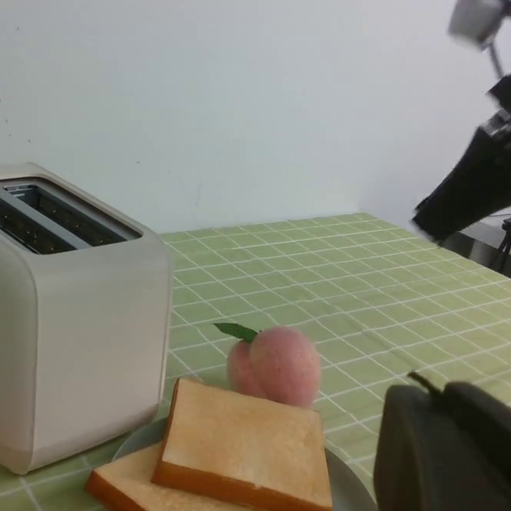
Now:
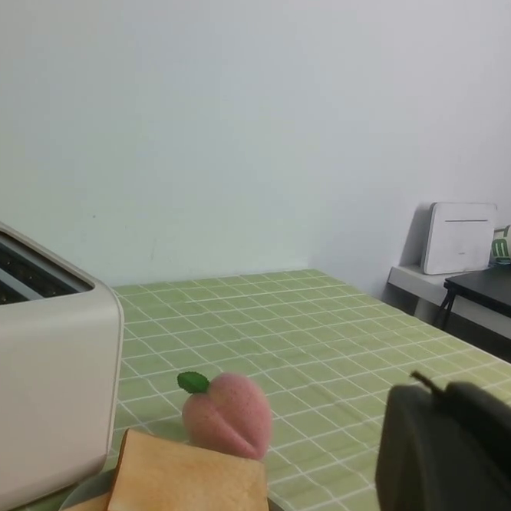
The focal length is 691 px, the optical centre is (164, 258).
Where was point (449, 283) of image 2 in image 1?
[507, 224]
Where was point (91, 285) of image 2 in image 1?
[139, 232]
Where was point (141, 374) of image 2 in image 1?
[190, 322]
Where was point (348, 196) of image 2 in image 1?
[401, 135]
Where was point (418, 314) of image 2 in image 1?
[474, 256]
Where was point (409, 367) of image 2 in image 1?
[465, 314]
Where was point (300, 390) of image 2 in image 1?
[353, 337]
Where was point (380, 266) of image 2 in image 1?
hidden
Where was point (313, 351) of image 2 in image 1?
[365, 297]
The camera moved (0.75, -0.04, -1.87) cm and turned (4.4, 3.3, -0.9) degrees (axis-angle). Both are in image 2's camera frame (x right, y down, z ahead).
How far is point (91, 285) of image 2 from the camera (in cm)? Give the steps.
In image 1: (139, 232)
Lens distortion: small
Corrected for the turn = (139, 232) rotated by (-4.4, -3.3, 0.9) degrees = (99, 284)
Shift in x = 99 - 91 = 8 px, too small to triangulate
Depth by eye ~ 50.7 cm
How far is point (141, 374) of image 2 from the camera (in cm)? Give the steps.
In image 1: (190, 322)
Lens distortion: small
Corrected for the turn = (190, 322) rotated by (-4.4, -3.3, 0.9) degrees = (149, 376)
Shift in x = 149 - 141 = 8 px, too small to triangulate
Depth by eye ~ 74.1 cm
